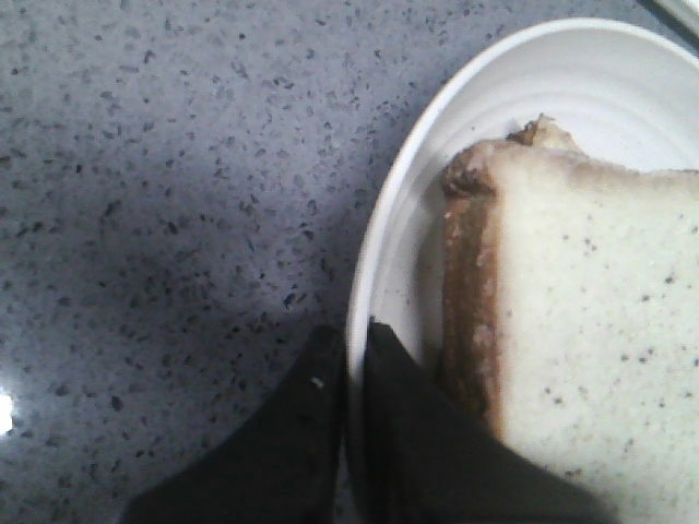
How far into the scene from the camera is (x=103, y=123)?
11.9cm

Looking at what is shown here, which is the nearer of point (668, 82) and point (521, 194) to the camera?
point (521, 194)

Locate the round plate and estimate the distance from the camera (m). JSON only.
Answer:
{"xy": [490, 86], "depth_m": 0.144}

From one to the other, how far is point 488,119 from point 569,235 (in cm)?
5.3

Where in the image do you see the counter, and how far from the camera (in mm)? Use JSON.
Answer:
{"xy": [163, 163], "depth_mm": 124}

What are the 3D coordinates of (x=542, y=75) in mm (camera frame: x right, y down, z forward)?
(56, -47, 157)

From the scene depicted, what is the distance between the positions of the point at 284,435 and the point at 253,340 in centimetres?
5.4

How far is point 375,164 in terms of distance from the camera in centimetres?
14.9

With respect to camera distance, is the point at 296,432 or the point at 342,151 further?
the point at 342,151

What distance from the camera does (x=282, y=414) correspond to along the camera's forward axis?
0.269 ft

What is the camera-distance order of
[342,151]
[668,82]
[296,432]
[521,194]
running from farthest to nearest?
[668,82]
[342,151]
[521,194]
[296,432]

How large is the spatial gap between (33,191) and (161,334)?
4.0 centimetres

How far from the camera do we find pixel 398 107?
154mm

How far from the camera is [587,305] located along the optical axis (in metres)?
0.12

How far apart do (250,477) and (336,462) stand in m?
0.03

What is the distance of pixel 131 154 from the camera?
121mm

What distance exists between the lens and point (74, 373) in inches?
4.37

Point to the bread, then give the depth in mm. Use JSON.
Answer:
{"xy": [600, 328], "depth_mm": 116}

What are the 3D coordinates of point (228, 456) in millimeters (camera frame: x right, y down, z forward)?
(-16, 28, 70)

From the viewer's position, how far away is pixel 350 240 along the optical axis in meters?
0.14
